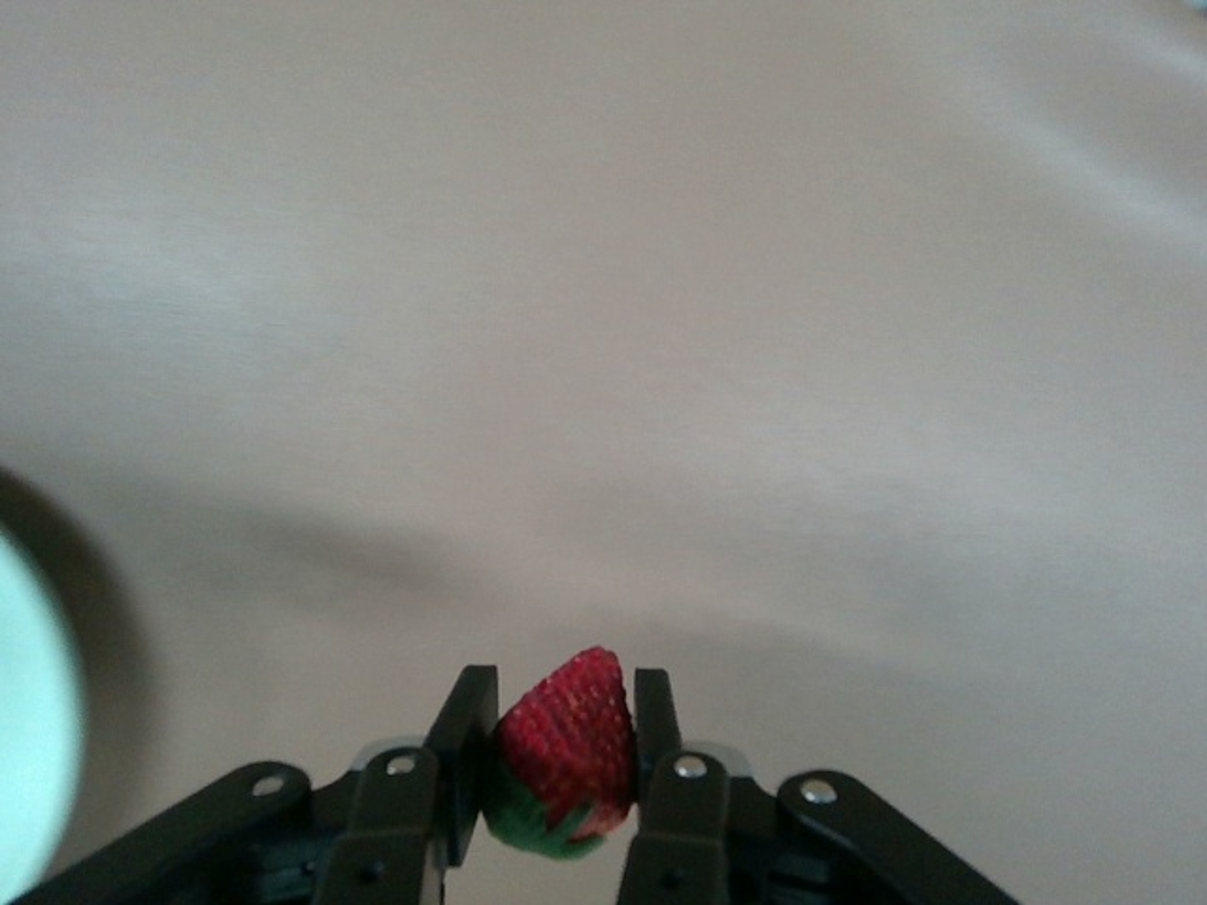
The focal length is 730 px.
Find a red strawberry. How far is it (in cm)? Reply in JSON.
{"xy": [562, 753], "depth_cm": 12.7}
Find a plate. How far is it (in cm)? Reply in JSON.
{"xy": [29, 724], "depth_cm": 24.8}
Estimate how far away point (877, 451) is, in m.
0.278
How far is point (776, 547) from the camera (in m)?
0.277
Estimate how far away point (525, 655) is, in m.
0.272
